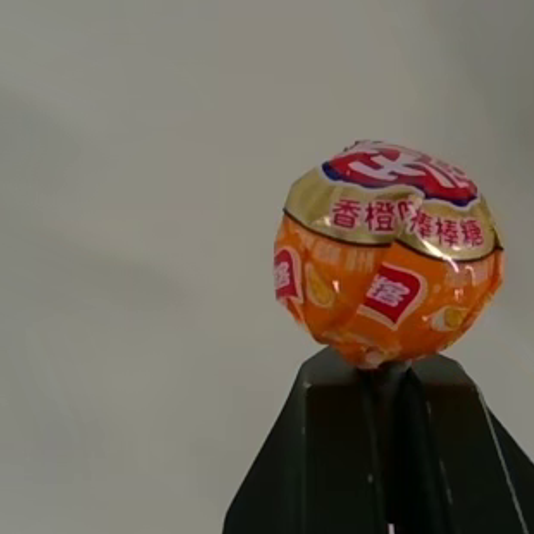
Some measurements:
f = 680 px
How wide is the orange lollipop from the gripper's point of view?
approx. 2.7 cm
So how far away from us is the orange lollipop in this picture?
approx. 7.7 cm
